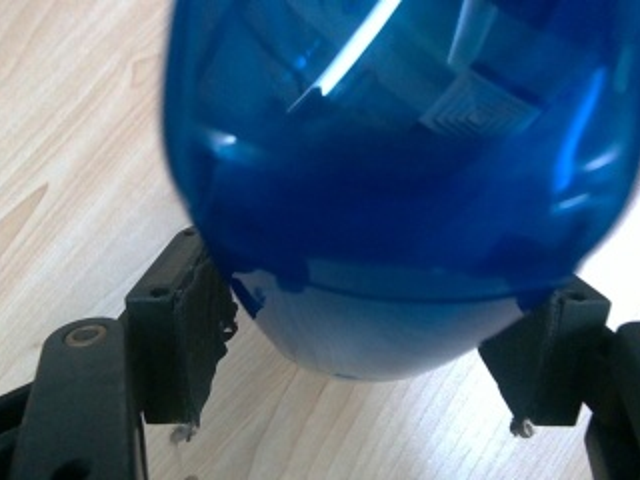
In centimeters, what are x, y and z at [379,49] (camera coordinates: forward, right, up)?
(20.4, 2.7, 8.9)

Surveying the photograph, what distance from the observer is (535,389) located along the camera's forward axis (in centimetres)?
7.8

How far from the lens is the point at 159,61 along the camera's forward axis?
8.37 inches

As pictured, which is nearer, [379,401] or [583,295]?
[583,295]

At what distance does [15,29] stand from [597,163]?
0.294 metres

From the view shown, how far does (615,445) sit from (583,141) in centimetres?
17.0

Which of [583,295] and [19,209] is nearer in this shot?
[583,295]

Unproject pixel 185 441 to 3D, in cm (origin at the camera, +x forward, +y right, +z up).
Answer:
(18.1, -5.7, -8.5)

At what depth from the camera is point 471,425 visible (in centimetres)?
17.7

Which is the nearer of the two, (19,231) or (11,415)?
(11,415)

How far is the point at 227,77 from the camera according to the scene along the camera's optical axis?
0.204m

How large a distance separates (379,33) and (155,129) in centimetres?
11.6

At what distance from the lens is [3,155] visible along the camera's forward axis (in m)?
0.208

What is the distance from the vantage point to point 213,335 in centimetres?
8.9

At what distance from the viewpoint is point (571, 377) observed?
7.7 cm

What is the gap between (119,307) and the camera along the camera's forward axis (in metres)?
0.192

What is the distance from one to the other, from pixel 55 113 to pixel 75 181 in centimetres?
3.8
